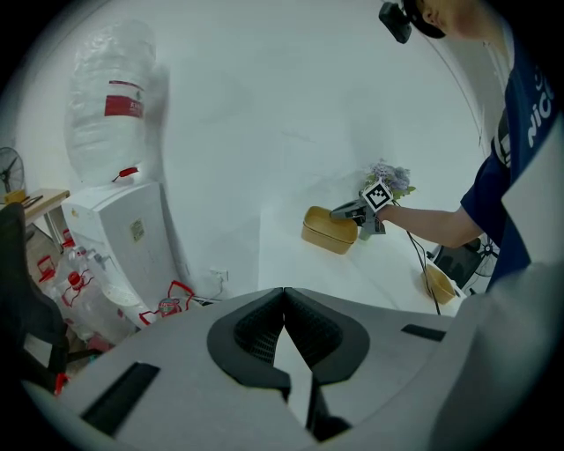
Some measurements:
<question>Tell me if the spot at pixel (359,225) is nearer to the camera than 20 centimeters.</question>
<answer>nope</answer>
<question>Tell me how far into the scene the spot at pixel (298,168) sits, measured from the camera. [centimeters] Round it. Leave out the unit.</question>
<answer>47</answer>
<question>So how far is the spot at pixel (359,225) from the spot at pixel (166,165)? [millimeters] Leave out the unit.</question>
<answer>741</answer>
